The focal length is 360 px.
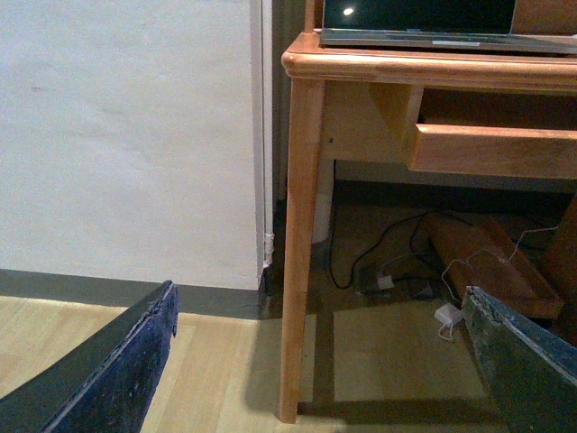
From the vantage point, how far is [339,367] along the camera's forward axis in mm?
898

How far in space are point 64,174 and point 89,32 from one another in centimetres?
32.3

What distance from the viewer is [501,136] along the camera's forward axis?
13.99 inches

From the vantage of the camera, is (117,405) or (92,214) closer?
(117,405)

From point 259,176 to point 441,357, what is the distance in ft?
2.17

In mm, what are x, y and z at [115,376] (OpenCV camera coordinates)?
(-34, 31, 71)

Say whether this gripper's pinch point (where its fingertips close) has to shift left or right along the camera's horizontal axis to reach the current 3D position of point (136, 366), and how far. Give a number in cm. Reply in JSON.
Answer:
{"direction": "left", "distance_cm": 4.2}

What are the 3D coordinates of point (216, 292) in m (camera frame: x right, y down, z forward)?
(-0.195, 0.194, 0.984)

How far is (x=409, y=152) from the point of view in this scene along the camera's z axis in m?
0.40

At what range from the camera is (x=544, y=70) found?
13.46 inches

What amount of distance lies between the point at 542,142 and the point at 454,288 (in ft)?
2.88

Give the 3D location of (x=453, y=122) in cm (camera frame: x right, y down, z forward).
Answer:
(17.7, -10.6, 38.1)

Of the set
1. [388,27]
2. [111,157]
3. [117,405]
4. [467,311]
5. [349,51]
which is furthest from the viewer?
[111,157]

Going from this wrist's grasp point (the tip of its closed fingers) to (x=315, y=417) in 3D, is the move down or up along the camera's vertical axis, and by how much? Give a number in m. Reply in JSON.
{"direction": "down", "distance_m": 0.409}

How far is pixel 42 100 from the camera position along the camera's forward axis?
0.72 metres

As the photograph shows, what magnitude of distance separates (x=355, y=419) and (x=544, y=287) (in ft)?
2.18

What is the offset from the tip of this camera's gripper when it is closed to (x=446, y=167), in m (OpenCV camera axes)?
(0.159, -0.079, 0.279)

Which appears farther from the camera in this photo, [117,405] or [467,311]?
[467,311]

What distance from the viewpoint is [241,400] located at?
2.673ft

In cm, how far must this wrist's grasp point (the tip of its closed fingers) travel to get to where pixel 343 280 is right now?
110.4

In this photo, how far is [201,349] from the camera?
93.0 centimetres

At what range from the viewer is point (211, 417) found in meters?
0.78

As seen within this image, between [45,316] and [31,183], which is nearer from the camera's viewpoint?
[31,183]

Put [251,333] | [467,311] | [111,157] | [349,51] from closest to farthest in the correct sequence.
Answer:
[467,311], [349,51], [111,157], [251,333]

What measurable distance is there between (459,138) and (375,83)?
0.381 ft

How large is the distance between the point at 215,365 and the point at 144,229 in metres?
0.38

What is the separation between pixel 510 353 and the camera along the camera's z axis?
82 mm
